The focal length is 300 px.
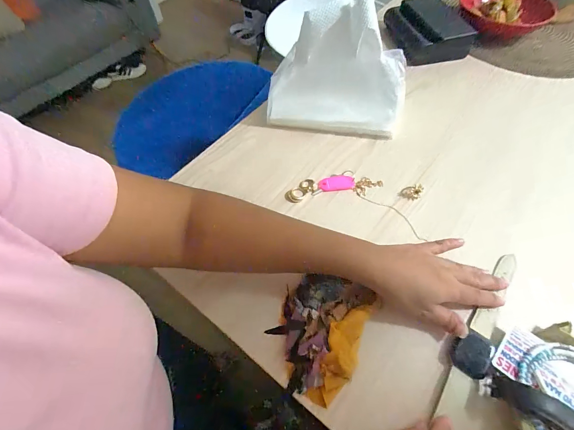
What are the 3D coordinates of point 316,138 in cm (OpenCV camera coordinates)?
(4.7, -12.2, 47.9)

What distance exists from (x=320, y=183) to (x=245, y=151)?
13.0 centimetres

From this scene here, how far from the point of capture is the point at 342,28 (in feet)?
1.224

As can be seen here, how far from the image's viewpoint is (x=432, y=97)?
0.513 metres

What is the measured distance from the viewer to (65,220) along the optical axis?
204mm

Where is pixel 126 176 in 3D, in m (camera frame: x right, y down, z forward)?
(-0.138, -0.033, 0.263)

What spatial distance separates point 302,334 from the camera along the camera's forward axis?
0.319 meters

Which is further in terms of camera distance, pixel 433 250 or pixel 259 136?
pixel 259 136

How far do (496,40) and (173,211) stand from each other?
672 mm

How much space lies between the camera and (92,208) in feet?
0.709

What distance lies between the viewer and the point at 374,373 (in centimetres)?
30.7

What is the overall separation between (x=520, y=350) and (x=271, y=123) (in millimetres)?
436

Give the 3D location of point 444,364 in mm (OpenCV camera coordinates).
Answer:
(163, 154, 307)

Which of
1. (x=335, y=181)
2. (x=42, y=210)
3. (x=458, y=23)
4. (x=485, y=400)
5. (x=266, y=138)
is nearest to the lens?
(x=42, y=210)

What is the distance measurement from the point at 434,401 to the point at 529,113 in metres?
0.502

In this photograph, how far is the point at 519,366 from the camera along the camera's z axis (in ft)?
0.954

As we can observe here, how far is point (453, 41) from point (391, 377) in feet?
1.952

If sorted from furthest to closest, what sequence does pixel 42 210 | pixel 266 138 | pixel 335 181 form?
1. pixel 266 138
2. pixel 335 181
3. pixel 42 210

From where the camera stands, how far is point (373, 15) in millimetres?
362

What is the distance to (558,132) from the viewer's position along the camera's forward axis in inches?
19.69

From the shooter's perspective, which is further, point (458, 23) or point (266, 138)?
point (458, 23)

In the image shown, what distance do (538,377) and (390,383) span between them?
14.0cm

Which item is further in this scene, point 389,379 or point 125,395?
point 389,379
